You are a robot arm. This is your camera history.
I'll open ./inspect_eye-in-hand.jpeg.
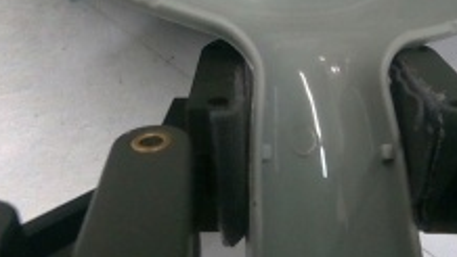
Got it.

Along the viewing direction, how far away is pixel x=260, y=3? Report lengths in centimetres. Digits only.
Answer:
12.0
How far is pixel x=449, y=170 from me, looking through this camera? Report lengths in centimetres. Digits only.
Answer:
7.8
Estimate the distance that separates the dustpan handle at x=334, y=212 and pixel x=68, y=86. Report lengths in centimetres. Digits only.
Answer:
7.3
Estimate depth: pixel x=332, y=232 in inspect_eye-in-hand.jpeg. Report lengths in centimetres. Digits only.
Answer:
8.3
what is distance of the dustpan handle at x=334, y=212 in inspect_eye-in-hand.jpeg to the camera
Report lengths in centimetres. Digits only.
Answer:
8.4
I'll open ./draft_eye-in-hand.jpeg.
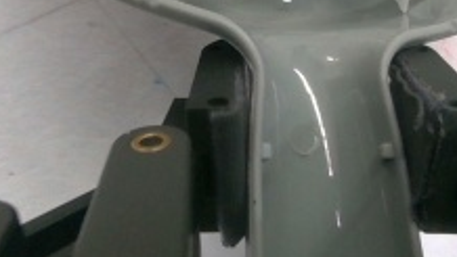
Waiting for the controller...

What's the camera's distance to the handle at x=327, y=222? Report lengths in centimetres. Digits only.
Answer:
7.7
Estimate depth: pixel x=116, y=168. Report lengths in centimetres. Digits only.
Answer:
7.1
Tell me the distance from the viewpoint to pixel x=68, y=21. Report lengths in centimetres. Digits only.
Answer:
16.6
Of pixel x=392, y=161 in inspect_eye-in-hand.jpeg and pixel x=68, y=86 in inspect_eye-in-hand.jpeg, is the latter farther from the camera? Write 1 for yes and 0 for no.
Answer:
1
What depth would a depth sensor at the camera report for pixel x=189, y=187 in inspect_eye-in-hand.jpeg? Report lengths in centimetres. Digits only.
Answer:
6.9
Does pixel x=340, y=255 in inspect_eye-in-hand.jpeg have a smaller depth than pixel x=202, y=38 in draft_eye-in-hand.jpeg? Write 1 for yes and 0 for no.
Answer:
1
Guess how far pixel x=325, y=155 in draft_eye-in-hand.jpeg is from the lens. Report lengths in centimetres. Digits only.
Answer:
8.3
